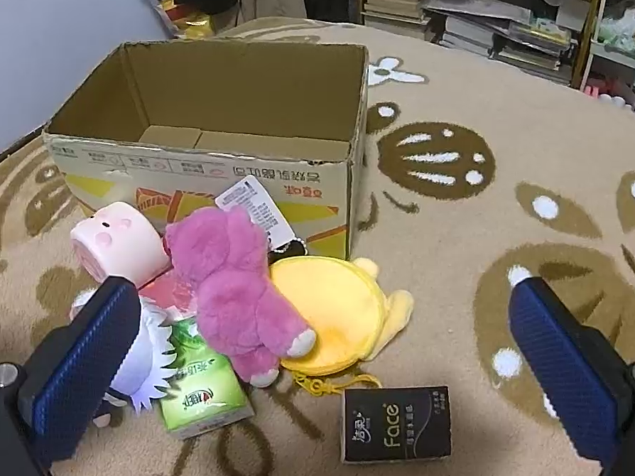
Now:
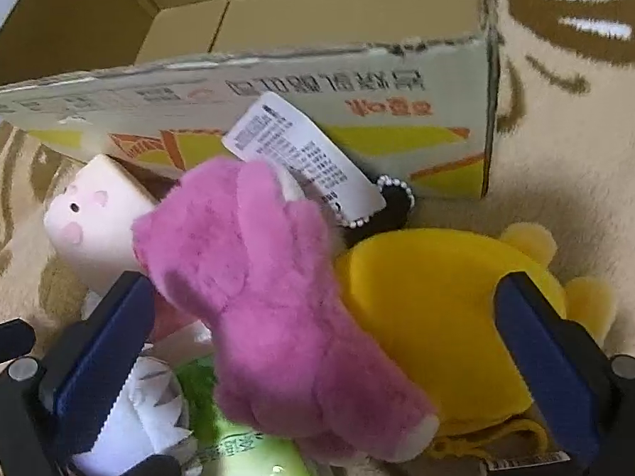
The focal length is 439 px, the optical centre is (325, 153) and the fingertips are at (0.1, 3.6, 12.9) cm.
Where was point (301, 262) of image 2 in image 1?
[256, 252]
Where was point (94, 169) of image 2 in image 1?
[119, 207]
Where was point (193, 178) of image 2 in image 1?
[203, 210]
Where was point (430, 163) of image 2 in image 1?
[318, 230]
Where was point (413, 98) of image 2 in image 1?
[314, 187]
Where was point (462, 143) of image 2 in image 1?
[335, 216]
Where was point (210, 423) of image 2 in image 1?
[181, 356]
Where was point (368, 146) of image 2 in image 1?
[289, 214]
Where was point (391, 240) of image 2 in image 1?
[296, 260]
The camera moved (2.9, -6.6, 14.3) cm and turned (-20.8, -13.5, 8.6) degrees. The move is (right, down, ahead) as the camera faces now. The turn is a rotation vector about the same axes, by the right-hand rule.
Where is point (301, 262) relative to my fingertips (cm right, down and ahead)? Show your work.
In image 1: (256, 252)
Lens distortion: small
Without the rotation = (256, 252) rotated by (20.8, 13.5, -8.6) degrees = (364, 92)
Disparity in y = 92 − 262 = -170 px
Pixels from centre = 92 − 153 = -61 px
Depth = (focal length × move down − pixels from centre × move ahead) / disparity = (439 × (-6.6) − (-61) × 14.3) / (-170) = (-2897.4 − (-872.3)) / (-170) = -2025.1 / (-170) = 11.9 cm
Right of the camera = (x − centre x) × depth / focal length = (301 − 325) × 11.9 / 439 = -0.7 cm
Down from the camera = (y − centre y) × depth / focal length = (262 − 153) × 11.9 / 439 = 3.0 cm
Offset = (right, down, depth) − fingertips = (-0.7, 3.0, 11.9) − (0.1, 3.6, 12.9) = (-0.8, -0.6, -1.0) cm
Between the fingers? yes
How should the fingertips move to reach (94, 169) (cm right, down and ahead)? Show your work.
In image 1: (119, 207)
Lens distortion: large, but it has little effect on this depth
Without the rotation = (119, 207) rotated by (20.8, 13.5, -8.6) degrees = (231, 68)
Disparity in x = 231 − 94 = 137 px
Pixels from centre = 231 − 325 = -94 px
Depth = (focal length × move right − pixels from centre × move ahead) / disparity = (439 × 2.9 − (-94) × 14.3) / 137 = (1273.1 − (-1344.2)) / 137 = 2617.3 / 137 = 19.1 cm
Right of the camera ≈ -11.2 cm
Down from the camera ≈ 0.8 cm
Offset = (right, down, depth) − fingertips = (-11.2, 0.8, 19.1) − (0.1, 3.6, 12.9) = (-11.3, -2.8, 6.2) cm
Between the fingers? no
